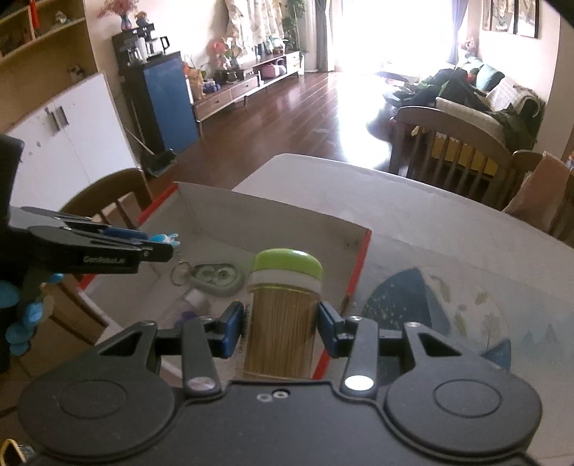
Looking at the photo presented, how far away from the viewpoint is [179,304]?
35.0 cm

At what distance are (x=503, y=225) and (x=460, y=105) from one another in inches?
55.01

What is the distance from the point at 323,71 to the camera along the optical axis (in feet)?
12.440

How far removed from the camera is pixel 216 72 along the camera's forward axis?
2.397 meters

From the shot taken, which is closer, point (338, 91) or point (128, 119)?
point (128, 119)

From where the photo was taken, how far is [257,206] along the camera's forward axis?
334mm

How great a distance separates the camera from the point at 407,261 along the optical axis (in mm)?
377

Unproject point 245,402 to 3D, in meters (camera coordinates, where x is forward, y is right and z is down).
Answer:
(0.051, -0.008, 0.034)

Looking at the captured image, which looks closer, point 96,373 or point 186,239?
point 96,373

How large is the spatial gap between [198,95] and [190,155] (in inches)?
24.18

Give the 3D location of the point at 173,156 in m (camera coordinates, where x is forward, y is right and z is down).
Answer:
(2.000, -0.898, -0.738)

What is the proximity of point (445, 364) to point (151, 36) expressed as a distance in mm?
2529

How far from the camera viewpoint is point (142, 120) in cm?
178.5

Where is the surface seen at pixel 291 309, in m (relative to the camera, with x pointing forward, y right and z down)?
(0.121, 0.004, 0.029)

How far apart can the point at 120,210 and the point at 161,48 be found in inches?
73.07

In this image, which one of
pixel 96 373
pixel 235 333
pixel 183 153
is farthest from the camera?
pixel 183 153

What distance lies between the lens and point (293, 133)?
7.443 feet

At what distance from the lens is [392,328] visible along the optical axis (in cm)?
31.0

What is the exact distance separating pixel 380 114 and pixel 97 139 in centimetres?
268.0

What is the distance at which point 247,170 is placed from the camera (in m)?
1.893

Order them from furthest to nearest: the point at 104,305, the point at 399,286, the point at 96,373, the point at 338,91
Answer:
the point at 338,91
the point at 399,286
the point at 104,305
the point at 96,373

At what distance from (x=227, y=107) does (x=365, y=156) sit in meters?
1.753

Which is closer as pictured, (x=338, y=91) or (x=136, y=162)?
(x=136, y=162)
